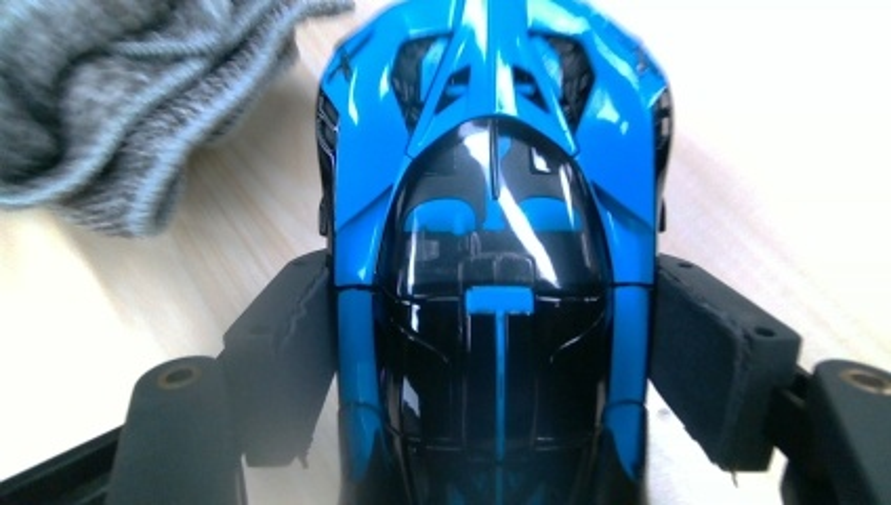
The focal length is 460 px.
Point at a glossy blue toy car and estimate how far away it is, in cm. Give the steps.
Pixel: (492, 123)
Edges: (328, 252), (654, 252)
Span in the image = 654 - 328 = 326 px
Real span ≈ 5.7 cm
Depth = focal length · real span / span in the image = 460 · 5.7 / 326 = 8.0 cm
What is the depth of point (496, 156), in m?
0.079
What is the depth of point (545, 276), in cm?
7.6
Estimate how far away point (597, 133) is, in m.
0.080
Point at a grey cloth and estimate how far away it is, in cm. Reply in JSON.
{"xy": [135, 76], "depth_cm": 12.4}
